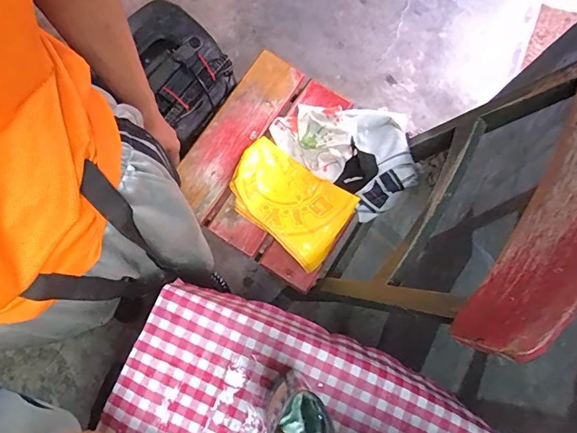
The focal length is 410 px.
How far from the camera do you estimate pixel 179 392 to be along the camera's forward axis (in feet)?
1.668

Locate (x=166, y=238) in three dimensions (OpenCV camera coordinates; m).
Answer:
(-0.148, 0.027, 0.488)

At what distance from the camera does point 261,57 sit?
0.886 meters

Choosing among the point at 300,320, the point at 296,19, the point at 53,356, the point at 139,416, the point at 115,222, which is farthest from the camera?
the point at 296,19

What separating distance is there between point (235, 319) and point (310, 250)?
0.905 ft

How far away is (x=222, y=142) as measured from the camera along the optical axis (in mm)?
858

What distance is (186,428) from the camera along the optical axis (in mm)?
500

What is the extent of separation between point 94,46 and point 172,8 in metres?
0.543

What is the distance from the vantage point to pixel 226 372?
0.519 meters

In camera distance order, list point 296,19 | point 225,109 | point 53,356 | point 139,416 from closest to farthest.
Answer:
point 139,416
point 225,109
point 53,356
point 296,19

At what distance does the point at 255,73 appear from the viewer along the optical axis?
0.884 meters

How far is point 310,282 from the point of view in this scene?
0.818 metres

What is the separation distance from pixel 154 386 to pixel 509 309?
413mm

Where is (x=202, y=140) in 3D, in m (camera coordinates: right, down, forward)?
(-0.187, -0.163, 0.867)

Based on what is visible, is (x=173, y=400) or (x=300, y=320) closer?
(x=173, y=400)

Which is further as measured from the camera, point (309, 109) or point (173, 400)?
point (309, 109)

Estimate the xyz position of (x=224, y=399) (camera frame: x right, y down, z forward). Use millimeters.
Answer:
(-81, 231, 512)

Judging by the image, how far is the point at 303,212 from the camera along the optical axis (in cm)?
79.5

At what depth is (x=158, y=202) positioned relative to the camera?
1.457 ft

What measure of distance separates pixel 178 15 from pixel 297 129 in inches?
13.98

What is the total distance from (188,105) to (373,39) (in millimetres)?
810

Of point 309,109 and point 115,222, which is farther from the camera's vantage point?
point 309,109

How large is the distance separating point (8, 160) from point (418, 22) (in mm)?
1458
